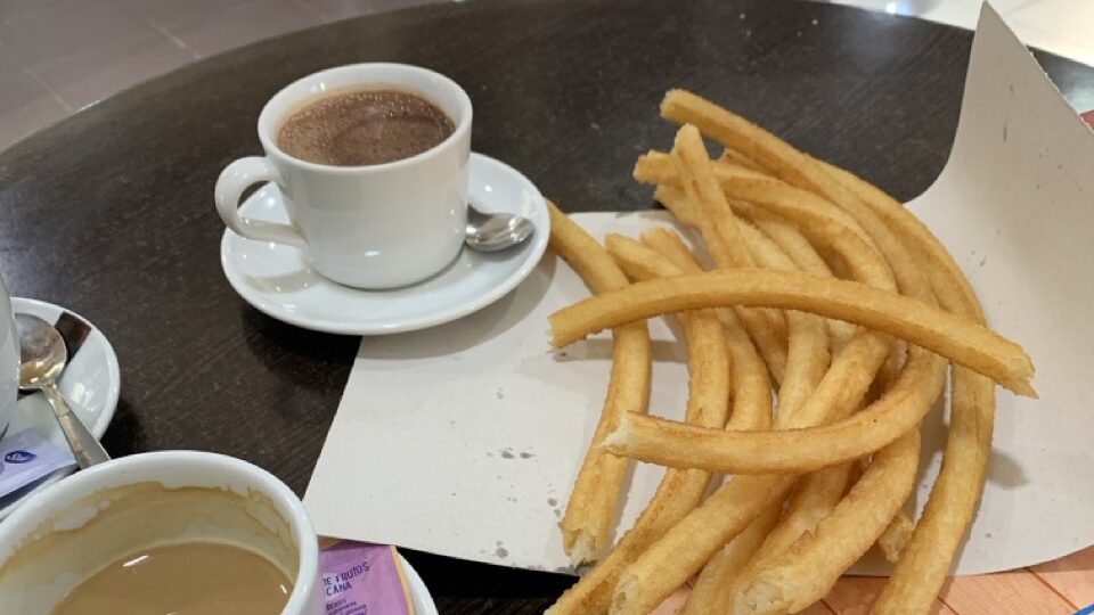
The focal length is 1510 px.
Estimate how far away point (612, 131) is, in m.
0.79
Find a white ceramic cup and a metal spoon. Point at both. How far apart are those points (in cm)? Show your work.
White ceramic cup: at (361, 198), depth ≈ 64.4 cm
Metal spoon: at (45, 380), depth ≈ 59.7 cm
Gap in the image plane ≈ 14.1 cm
Depth gap = 64.4 - 59.7 = 4.7 cm
Total distance = √(gap in the image plane² + depth gap²) = √(14.1² + 4.7²) = 14.9 cm
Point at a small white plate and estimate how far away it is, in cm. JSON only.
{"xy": [386, 308], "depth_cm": 66.4}
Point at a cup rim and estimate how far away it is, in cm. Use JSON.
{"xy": [380, 166], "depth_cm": 63.6}
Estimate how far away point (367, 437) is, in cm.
60.3
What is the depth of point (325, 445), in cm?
59.9
